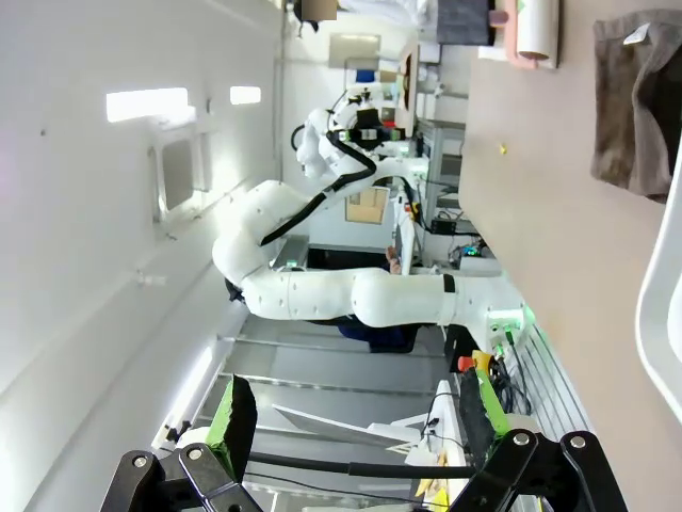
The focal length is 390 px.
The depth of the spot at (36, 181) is 1.41 m.
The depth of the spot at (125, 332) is 2.26 m.
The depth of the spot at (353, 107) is 0.87 m.
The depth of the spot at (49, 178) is 1.50 m.
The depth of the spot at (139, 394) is 2.41 m.
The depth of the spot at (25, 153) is 1.30 m.
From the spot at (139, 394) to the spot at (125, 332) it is 0.50 m.
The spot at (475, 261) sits 2.32 m from the camera.
